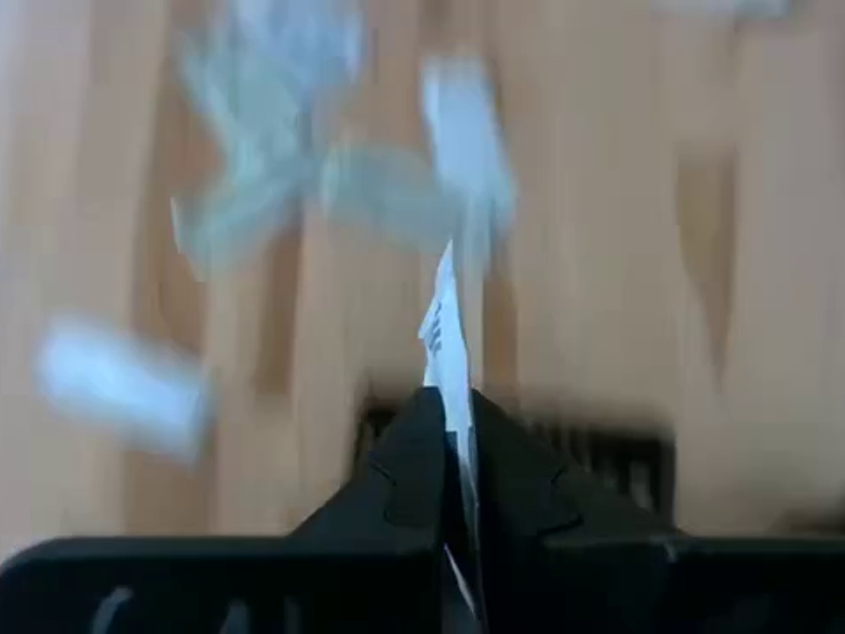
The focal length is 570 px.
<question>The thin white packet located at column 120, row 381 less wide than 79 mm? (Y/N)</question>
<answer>Y</answer>
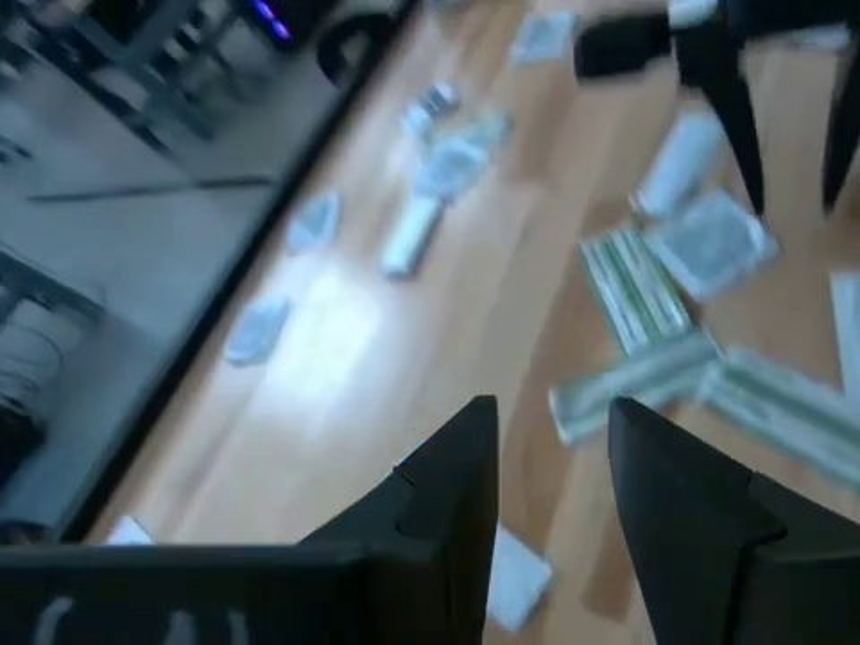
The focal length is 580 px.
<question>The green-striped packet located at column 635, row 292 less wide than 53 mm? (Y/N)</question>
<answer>Y</answer>
